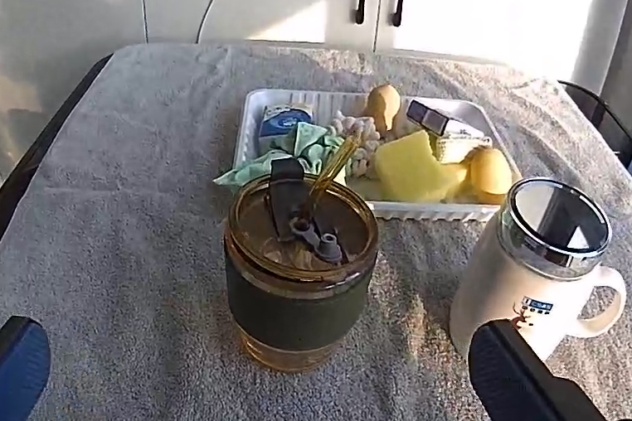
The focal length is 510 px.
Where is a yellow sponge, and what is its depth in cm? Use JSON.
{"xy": [410, 174], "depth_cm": 44.2}
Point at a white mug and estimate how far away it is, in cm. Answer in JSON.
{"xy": [534, 271], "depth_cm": 26.6}
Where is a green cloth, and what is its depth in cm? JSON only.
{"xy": [313, 144], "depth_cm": 45.2}
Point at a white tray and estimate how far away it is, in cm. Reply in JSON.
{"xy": [323, 103], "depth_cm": 57.4}
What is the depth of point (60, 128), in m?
0.566
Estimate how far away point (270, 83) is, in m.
0.657
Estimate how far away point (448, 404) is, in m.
0.303
